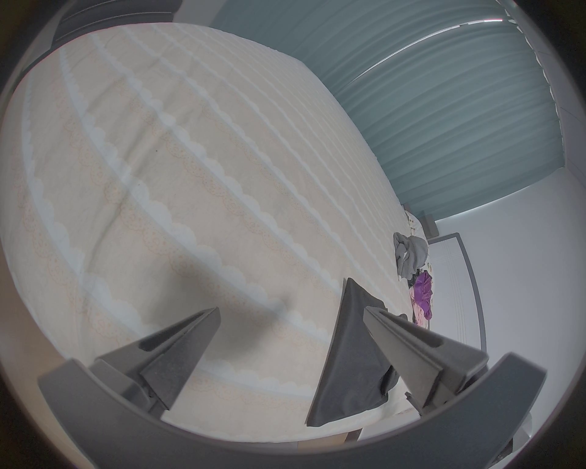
Of the two, the surface at <427, 235> and the surface at <329, 368>, which is closest to the camera?
The surface at <329, 368>.

Of the two, the surface at <322, 105> and the surface at <305, 223>, which is closest to the camera?
The surface at <305, 223>.

Of the two, the surface at <252, 242> and the surface at <394, 199>, which is closest to the camera?
The surface at <252, 242>.

What's the camera's distance to the surface at <362, 326>, in cm? Roughly is fine. Don't use digits.
Twenty-three centimetres.

